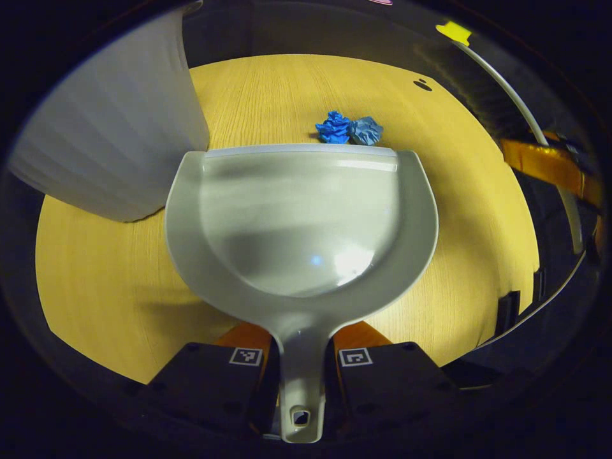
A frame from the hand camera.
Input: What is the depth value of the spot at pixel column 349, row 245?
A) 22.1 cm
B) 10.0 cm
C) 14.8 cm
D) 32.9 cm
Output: C) 14.8 cm
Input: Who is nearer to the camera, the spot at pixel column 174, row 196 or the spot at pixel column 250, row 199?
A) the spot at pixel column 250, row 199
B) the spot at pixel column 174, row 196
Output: B) the spot at pixel column 174, row 196
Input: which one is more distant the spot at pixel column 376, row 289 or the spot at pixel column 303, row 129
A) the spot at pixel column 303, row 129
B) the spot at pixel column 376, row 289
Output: A) the spot at pixel column 303, row 129
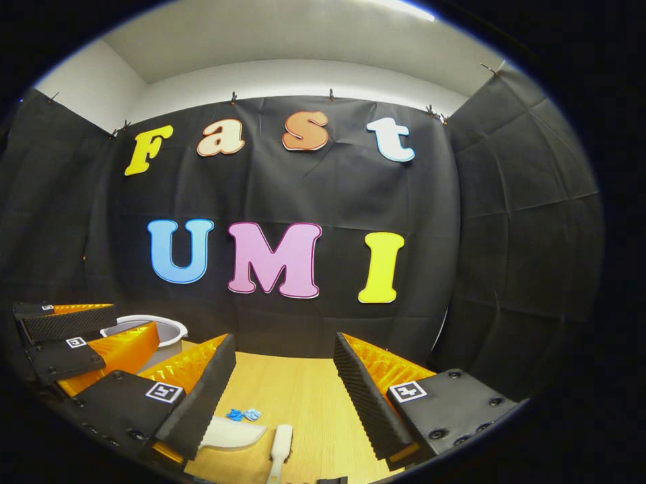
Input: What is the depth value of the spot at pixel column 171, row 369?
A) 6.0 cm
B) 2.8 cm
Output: A) 6.0 cm
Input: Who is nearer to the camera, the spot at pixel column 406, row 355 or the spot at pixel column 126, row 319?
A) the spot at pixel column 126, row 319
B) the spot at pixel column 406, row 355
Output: A) the spot at pixel column 126, row 319
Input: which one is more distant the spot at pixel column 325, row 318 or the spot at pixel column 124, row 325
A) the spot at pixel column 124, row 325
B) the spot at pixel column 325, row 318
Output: B) the spot at pixel column 325, row 318
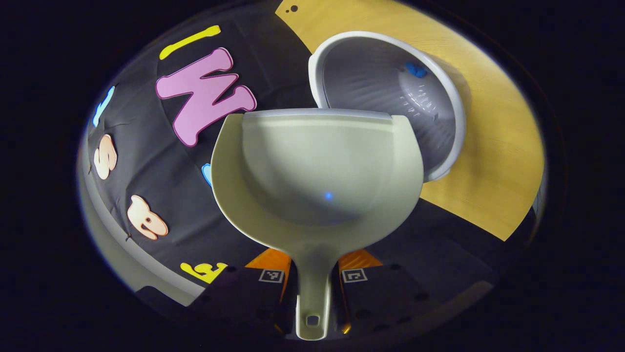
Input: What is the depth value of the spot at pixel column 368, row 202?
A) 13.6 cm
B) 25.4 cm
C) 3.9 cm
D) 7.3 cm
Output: A) 13.6 cm
